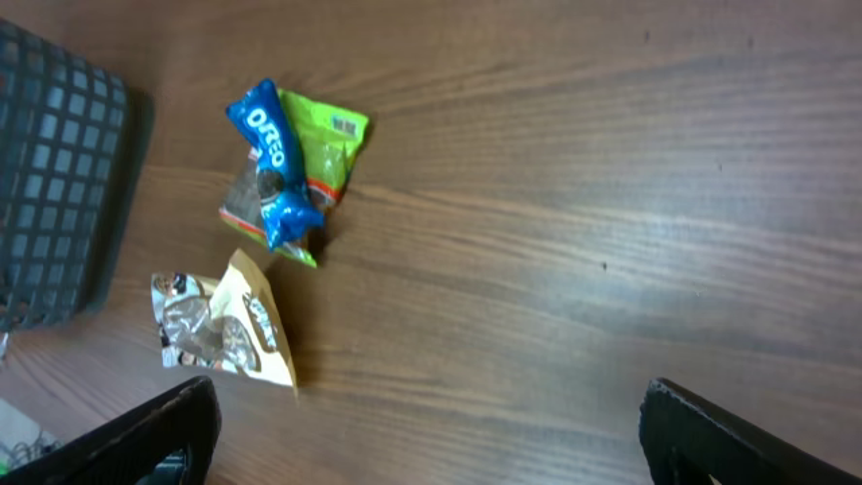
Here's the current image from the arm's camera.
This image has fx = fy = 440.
Q1. Tell me whether the green packet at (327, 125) needs to go down or up in the image to reach the blue wrapper.
A1. Down

Q2. Which way do we move the blue wrapper to line it up with the gripper, right or left in the photo?
A2. Right

Q3. Suppose the gripper extends 0.2 m forward. Do the fingertips end up beyond the point level with the green packet? Reply YES or NO.
A3. NO

